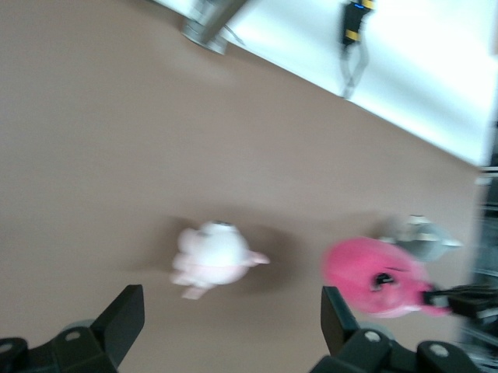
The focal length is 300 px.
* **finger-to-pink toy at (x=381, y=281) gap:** 43.5 cm.
